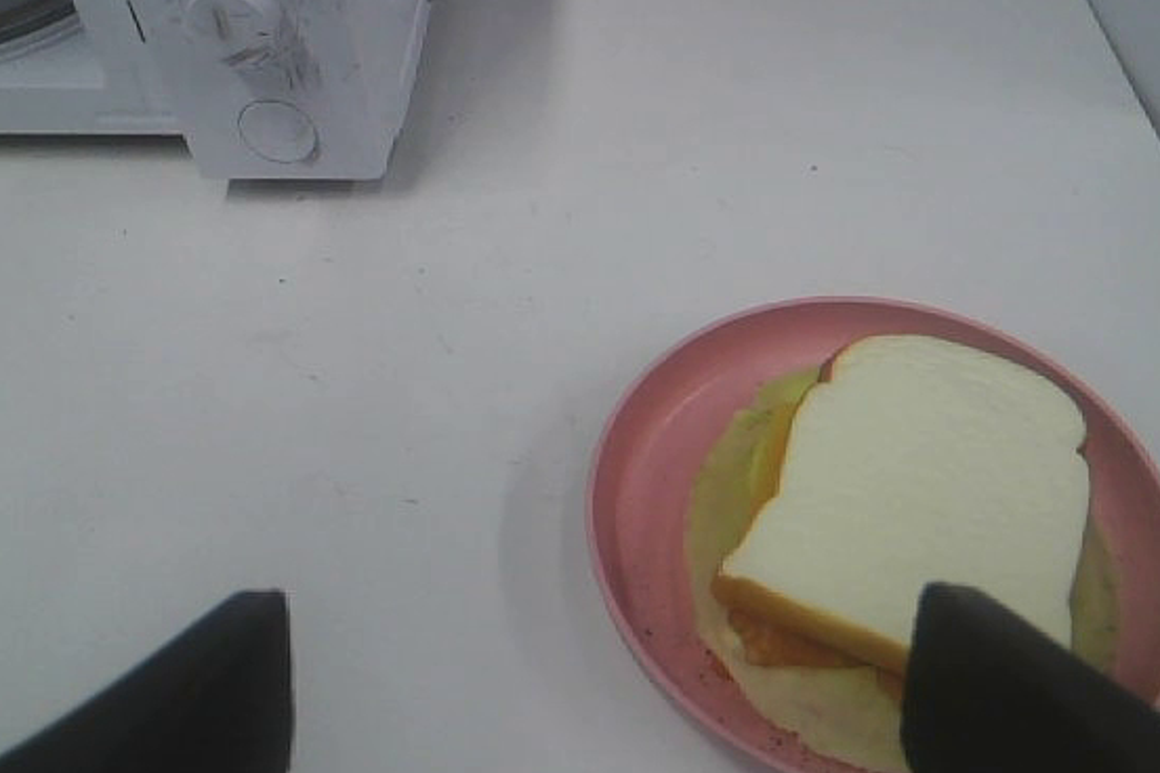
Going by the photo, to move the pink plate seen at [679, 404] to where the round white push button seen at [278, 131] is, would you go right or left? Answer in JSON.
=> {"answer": "left"}
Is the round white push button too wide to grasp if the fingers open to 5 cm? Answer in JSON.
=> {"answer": false}
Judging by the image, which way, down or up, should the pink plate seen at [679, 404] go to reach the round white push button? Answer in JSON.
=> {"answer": "up"}
